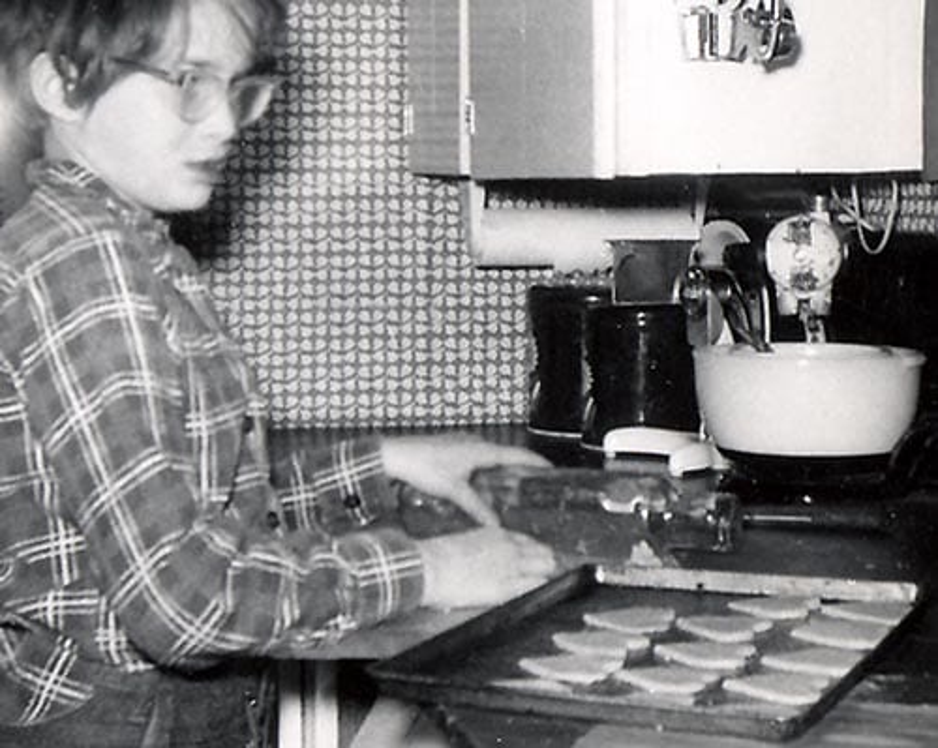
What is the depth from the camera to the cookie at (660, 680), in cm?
233.4
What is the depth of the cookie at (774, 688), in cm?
230.5
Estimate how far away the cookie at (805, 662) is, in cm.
237.1
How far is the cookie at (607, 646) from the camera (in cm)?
242.9
